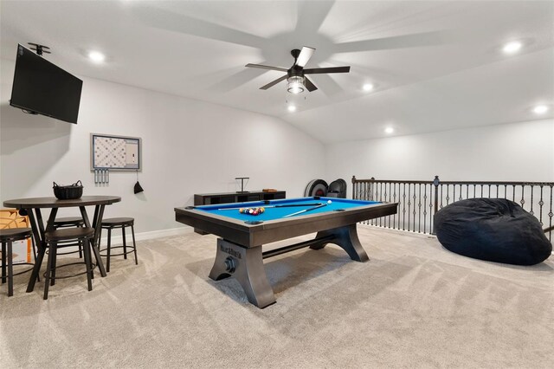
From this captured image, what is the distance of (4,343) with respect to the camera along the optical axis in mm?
1625

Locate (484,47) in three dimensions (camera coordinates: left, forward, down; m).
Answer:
(-2.37, 2.94, -1.57)

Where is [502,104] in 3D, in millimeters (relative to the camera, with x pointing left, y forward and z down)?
(-3720, 4242, -1321)

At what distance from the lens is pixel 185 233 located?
15.6ft

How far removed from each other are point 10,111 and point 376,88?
209 inches

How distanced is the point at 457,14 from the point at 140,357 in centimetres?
368

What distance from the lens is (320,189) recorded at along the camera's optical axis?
23.6ft

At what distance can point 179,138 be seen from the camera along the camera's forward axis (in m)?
4.75

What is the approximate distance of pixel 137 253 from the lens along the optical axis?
353 centimetres

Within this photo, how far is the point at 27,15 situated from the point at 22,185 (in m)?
2.16

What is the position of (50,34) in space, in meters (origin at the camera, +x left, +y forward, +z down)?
(2.36, 2.68, -1.57)

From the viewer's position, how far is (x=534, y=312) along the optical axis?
1.98 meters

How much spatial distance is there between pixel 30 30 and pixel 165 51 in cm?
127

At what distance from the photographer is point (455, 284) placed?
2.51 m

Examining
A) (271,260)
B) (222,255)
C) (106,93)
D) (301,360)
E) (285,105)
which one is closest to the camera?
(301,360)

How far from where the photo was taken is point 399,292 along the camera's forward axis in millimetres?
2352

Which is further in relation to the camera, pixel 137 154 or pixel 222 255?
pixel 137 154

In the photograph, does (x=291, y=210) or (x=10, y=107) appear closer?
(x=291, y=210)

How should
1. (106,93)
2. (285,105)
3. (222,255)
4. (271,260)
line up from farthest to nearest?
(285,105)
(106,93)
(271,260)
(222,255)

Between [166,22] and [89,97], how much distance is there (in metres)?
2.20

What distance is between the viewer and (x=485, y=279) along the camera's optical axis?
2615 mm

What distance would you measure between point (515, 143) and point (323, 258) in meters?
4.34

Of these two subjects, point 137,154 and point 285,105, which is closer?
point 137,154
